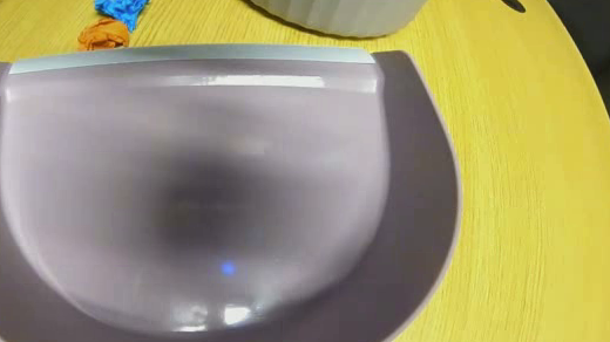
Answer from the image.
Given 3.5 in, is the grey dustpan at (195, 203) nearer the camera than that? No.
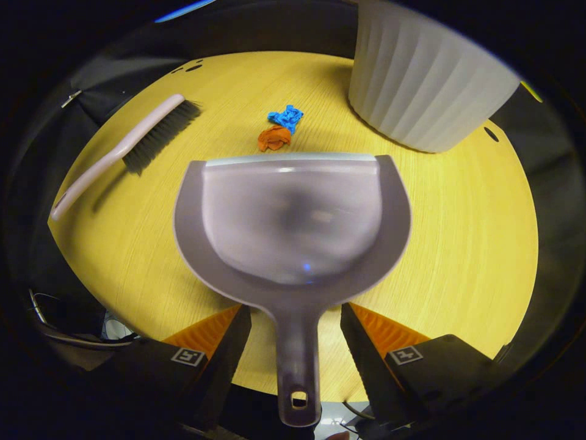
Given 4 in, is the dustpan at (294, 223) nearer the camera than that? No.
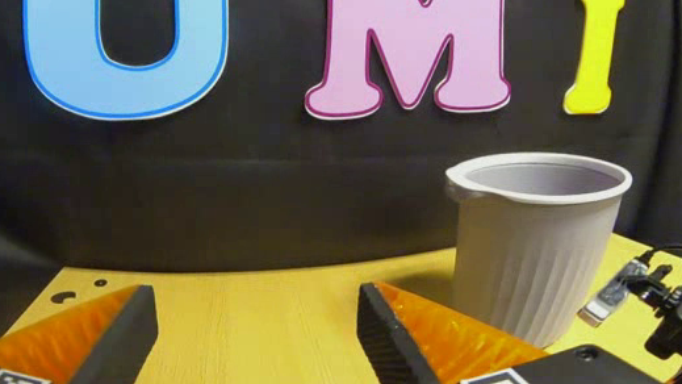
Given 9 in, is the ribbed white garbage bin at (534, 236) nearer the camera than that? No.
